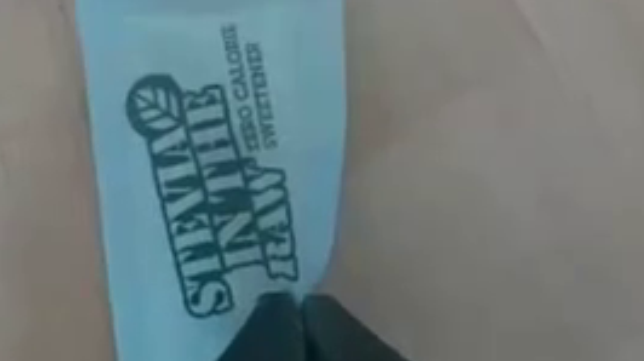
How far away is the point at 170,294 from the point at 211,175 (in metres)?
0.016

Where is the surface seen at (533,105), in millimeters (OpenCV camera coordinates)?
(27, -10, 108)

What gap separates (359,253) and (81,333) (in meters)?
0.039

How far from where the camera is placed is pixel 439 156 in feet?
0.353

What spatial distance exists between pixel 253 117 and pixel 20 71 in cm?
3.2

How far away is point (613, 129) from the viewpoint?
0.109 m

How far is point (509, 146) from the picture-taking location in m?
0.108

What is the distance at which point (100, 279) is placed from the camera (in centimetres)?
10.4

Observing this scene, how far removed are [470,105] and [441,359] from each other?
3.4 centimetres

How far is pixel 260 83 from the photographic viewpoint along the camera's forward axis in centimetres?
10.2

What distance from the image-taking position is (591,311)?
11.1 cm

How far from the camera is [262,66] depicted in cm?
10.2

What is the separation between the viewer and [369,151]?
107mm

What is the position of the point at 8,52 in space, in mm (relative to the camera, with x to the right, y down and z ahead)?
(-42, -17, 101)

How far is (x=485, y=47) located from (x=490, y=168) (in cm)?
1.6

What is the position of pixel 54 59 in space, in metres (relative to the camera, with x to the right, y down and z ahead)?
(-0.036, -0.016, 0.102)

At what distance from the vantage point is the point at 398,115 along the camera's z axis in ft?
0.350
